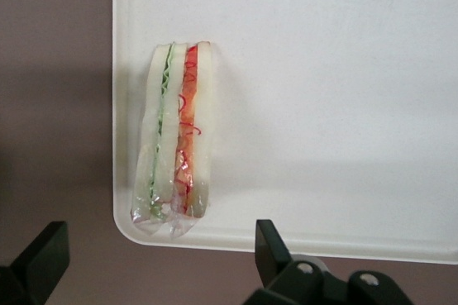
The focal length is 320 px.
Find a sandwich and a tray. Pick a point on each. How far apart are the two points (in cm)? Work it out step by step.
Sandwich: at (173, 134), depth: about 23.2 cm
Tray: at (334, 102), depth: about 29.2 cm
Offset in the image plane: about 14.4 cm
Depth offset = 29.2 - 23.2 = 6.0 cm
Straight-line distance = sqrt(offset in the image plane^2 + depth offset^2) = sqrt(14.4^2 + 6.0^2) = 15.6 cm
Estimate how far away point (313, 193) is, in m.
0.32
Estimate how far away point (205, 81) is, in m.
0.25
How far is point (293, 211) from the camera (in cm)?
32.2
